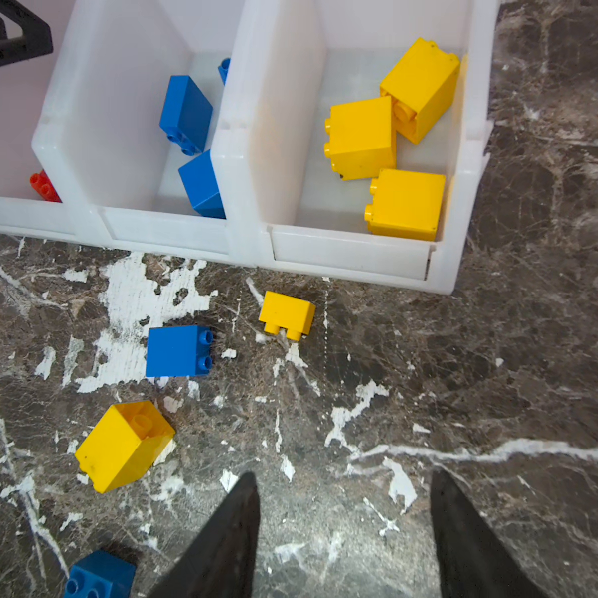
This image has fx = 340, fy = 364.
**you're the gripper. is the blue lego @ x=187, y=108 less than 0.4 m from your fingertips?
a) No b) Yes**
b) Yes

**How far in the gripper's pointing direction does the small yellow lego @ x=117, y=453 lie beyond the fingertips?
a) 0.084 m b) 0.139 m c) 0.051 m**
a) 0.084 m

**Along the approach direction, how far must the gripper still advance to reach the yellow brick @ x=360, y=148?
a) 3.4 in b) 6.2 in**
b) 6.2 in

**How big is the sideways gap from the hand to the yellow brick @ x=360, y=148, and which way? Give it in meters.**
0.014 m right

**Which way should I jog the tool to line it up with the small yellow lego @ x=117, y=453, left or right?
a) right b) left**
b) left

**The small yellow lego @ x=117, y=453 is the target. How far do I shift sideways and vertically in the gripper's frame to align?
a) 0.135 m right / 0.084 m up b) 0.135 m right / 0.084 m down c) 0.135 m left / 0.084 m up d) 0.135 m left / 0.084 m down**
d) 0.135 m left / 0.084 m down

